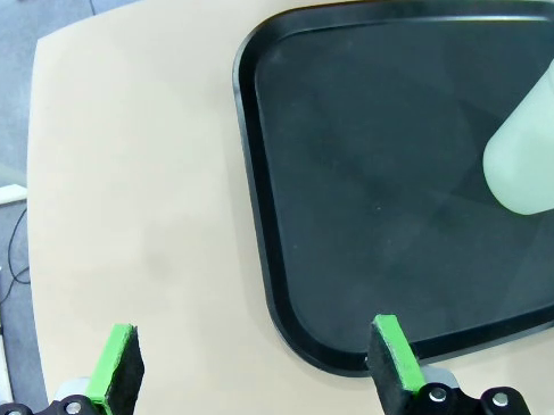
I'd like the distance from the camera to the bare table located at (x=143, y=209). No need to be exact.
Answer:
~29 centimeters
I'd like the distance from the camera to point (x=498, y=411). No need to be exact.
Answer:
~9 centimeters
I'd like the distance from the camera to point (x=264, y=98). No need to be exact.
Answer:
~29 centimeters
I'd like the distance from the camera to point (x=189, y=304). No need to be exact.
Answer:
~27 centimeters
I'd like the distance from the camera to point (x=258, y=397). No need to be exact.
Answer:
~26 centimeters
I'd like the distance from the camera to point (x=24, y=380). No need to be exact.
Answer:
~113 centimeters
